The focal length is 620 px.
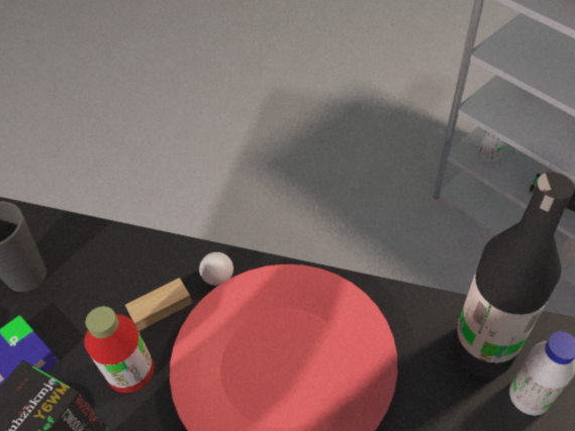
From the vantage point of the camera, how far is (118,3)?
265.3 cm

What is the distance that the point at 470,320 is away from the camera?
2.177 feet

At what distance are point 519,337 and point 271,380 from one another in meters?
0.284

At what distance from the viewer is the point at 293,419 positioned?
0.700 metres

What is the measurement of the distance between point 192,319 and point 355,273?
21.8 cm

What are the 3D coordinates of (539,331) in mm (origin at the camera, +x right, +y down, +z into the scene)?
(311, 143, 754)

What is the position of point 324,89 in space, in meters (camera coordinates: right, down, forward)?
(0.137, -0.458, 2.268)

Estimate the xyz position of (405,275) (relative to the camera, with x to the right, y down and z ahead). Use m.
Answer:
(0.338, 0.170, 1.762)

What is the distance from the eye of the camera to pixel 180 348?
74.6cm

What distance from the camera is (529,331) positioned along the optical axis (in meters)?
0.649

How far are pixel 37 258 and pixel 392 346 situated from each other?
45.9cm

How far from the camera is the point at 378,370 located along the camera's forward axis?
2.358ft

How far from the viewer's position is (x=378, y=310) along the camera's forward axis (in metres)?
0.761

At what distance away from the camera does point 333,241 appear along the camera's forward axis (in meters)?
1.846

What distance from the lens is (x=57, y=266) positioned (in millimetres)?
851
